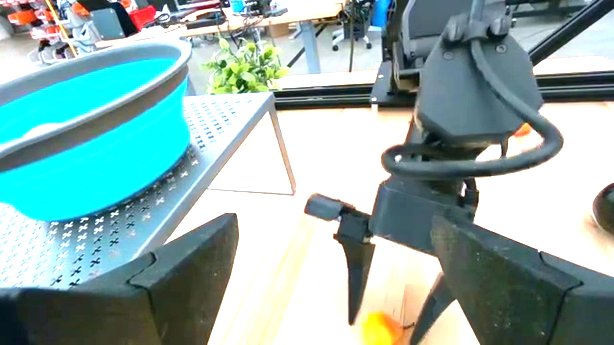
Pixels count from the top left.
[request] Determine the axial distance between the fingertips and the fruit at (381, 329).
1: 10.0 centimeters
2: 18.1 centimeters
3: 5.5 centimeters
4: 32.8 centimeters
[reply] 1
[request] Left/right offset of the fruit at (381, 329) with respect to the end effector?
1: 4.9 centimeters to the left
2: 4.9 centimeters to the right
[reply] 2
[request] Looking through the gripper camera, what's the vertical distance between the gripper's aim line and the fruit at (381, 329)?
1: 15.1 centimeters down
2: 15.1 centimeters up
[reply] 1
